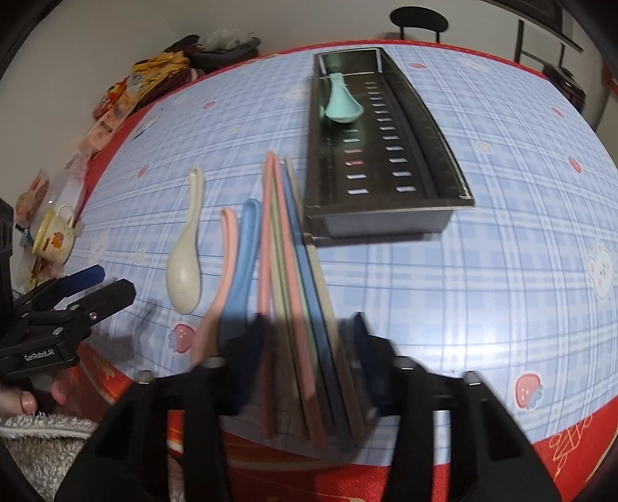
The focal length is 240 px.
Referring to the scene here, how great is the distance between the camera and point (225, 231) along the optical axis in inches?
7.10

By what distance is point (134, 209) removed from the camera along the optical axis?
25.3 centimetres

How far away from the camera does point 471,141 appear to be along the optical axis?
0.557 ft

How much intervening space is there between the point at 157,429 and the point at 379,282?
13.7 centimetres

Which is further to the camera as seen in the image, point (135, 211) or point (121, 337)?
point (135, 211)

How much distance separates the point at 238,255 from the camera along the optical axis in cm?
17.1

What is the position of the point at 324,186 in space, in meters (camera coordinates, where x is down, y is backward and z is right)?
(-0.047, -0.152, 0.011)

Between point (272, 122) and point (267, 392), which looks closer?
point (267, 392)

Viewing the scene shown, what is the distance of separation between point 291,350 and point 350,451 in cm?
7.6

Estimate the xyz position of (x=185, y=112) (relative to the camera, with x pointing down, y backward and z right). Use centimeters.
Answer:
(-27.2, -34.5, -23.2)

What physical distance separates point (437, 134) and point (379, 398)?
0.161 m

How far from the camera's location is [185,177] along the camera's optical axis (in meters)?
0.243

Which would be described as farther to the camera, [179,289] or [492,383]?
[179,289]

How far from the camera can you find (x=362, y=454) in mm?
101

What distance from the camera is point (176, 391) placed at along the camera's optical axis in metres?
0.065

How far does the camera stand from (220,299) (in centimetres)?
16.1

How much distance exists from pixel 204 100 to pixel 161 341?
0.415 m

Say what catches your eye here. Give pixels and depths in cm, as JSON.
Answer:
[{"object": "chopsticks", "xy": [294, 270], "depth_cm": 15.2}]
